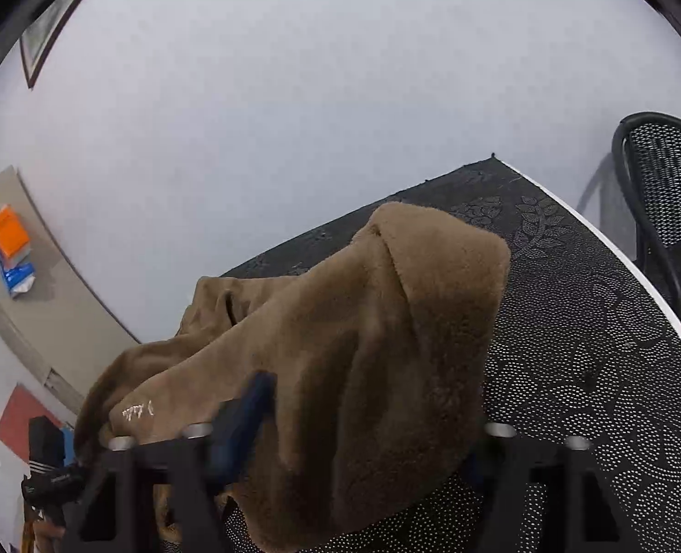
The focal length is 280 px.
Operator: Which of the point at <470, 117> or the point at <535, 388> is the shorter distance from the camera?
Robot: The nearer one is the point at <535, 388>.
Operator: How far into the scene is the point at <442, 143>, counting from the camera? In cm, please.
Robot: 51.4 centimeters or so.
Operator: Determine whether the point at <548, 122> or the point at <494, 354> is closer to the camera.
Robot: The point at <494, 354> sits closer.
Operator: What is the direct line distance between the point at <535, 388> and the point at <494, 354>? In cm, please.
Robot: About 4.5 centimeters.
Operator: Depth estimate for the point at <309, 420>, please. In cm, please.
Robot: That's 9.2 centimeters.
